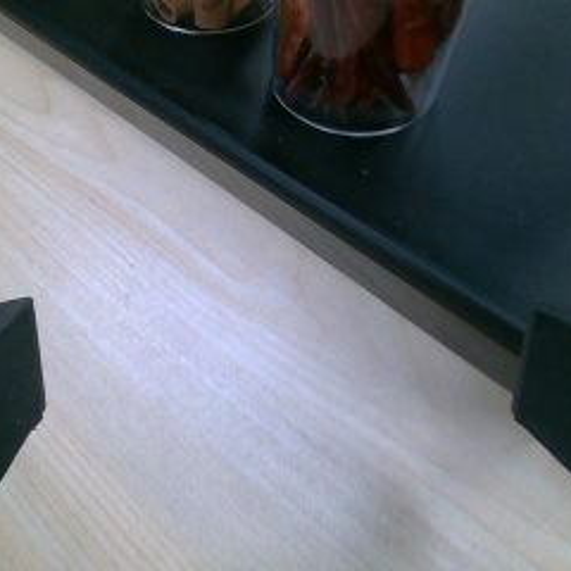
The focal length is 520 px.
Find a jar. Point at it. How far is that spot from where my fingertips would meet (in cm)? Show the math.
Where the fingertips would meet: pixel (270, 315), depth ≈ 11.2 cm
Jar: pixel (362, 51), depth ≈ 16.6 cm
Ahead = object depth - fingertip depth = 16.6 - 11.2 = 5.4 cm
Right of the fingertips ≈ 3.4 cm
Down from the fingertips ≈ -8.2 cm
Total distance = √(ahead² + right² + down²) = √(5.4² + 3.4² + (-8.2)²) = 10.4 cm
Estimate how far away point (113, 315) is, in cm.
16.2
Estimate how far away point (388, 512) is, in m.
0.131
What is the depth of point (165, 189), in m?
0.189
